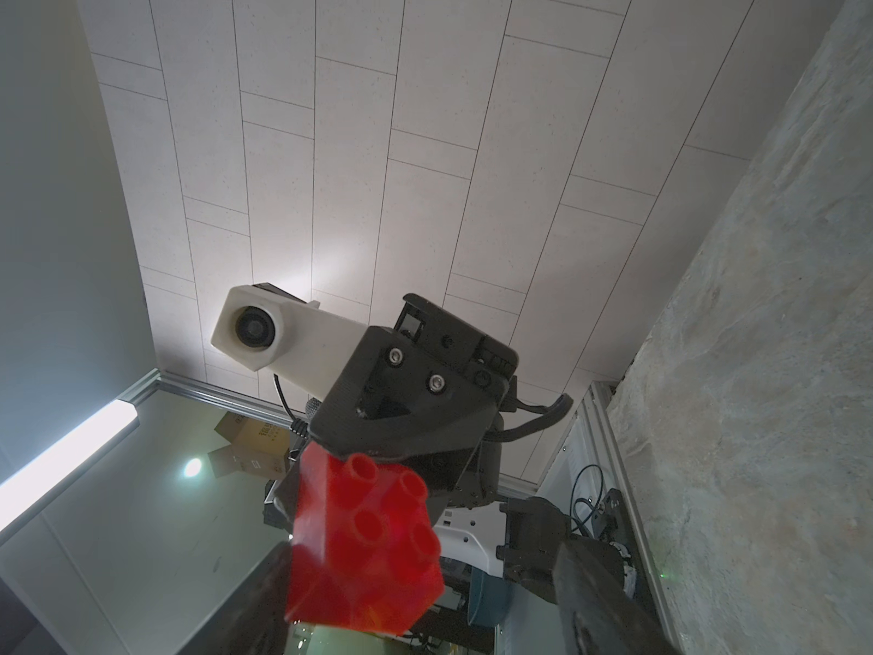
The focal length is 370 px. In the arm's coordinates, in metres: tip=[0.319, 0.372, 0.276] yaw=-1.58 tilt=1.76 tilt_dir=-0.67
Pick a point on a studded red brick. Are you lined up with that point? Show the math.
Studded red brick: pixel (366, 539)
Spot straight below the gripper: (429, 556)
Gap right in the image ≈ 0.001 m
Gap up in the image ≈ -0.007 m, after correcting for the viewing angle (in raw pixels, the point is above the landing spot)
Image right, in the arm's axes = (cos(yaw), sin(yaw)) = (cos(-1.58), sin(-1.58)) = (-0.009, -1.000)
Image up, in the arm's axes = (-sin(yaw), cos(yaw)) = (1.000, -0.009)
Move = gap right × image right + gap up × image up = 0.001 × (-0.009, -1.000) + (-0.007) × (1.000, -0.009) = (-0.007, -0.001) m
Target = tip + move = (0.319, 0.372) + (-0.007, -0.001) = (0.312, 0.371) m
Distance to move = √((-0.007)² + (-0.001)²) = 0.007 m
Lined up (within 0.02 m)? 0.007 < 0.02, so yes
